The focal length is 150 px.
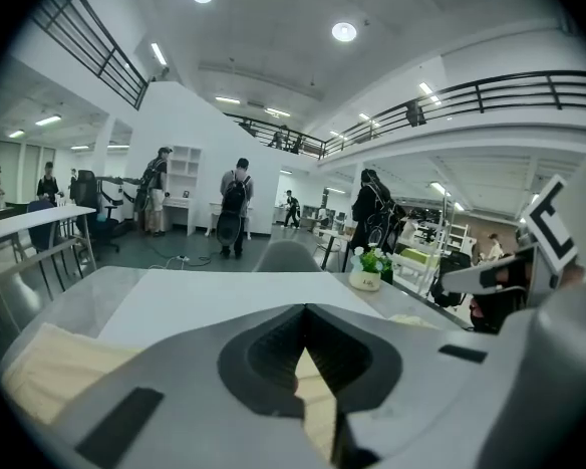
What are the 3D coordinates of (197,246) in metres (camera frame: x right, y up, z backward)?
(-1.726, -0.226, -2.501)

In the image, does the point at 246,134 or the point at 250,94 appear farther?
the point at 250,94

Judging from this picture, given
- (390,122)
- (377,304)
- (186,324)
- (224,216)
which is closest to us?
(186,324)

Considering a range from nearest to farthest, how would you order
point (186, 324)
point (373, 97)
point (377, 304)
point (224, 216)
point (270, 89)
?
1. point (186, 324)
2. point (377, 304)
3. point (224, 216)
4. point (373, 97)
5. point (270, 89)

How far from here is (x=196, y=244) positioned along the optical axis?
2.588 metres

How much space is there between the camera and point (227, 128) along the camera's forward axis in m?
2.980

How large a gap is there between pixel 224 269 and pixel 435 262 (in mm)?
3660

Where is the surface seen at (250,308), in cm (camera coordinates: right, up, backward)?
(-11.6, -20.0, -38.2)

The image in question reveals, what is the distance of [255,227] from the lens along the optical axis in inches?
152.02

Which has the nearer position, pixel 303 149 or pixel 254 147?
pixel 254 147

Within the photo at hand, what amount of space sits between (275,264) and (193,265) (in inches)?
66.21

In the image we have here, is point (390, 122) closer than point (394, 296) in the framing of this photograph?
No

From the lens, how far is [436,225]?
1.753 m

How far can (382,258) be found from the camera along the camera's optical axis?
51.8 centimetres

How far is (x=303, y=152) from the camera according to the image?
18.373 ft

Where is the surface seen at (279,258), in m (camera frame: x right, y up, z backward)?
(-0.074, -0.132, -0.822)

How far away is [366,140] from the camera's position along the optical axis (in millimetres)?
3535

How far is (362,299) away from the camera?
49.1cm

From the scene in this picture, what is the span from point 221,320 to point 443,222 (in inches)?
111.24

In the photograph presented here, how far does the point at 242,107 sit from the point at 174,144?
6.016 meters

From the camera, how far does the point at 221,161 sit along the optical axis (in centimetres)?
316.7

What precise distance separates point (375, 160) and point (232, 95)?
24.949ft

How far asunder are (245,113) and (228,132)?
572.9cm
